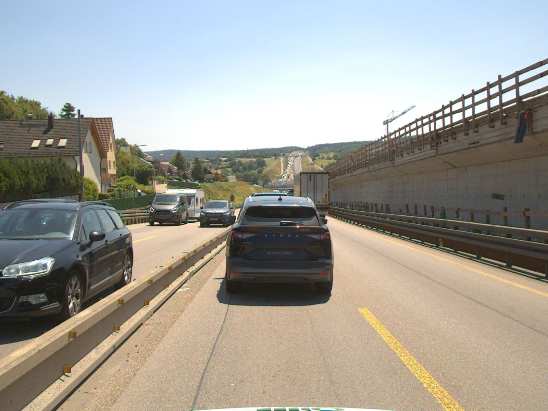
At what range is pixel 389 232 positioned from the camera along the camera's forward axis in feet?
91.5

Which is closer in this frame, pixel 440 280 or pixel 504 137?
pixel 440 280

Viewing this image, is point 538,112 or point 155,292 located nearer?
point 155,292

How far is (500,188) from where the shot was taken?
23561 millimetres

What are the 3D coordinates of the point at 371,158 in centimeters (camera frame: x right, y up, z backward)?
(812, 376, -4588)

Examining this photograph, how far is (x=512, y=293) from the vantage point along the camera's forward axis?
9.55m

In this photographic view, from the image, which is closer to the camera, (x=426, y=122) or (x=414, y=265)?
(x=414, y=265)

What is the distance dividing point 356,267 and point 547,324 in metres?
6.14

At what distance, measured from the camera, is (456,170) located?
1136 inches

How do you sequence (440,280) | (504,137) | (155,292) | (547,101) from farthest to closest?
(504,137), (547,101), (440,280), (155,292)

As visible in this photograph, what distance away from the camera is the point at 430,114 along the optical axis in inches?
1144

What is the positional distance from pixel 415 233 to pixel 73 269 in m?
20.6

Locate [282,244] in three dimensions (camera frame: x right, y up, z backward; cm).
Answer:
(12, -56, -844)

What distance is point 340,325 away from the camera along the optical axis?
22.8 ft

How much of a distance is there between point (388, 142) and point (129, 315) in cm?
3448

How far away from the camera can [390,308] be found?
8064 millimetres

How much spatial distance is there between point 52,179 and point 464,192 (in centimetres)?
3399

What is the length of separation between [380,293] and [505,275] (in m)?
4.06

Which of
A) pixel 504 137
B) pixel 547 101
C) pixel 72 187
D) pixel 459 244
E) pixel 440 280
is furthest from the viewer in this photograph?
pixel 72 187

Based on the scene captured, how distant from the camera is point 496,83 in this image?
20.9 m

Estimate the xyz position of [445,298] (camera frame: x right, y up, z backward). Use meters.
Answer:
(2.79, -1.44, -9.01)

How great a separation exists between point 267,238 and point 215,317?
150 centimetres

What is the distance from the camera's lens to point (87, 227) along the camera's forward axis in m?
10.3
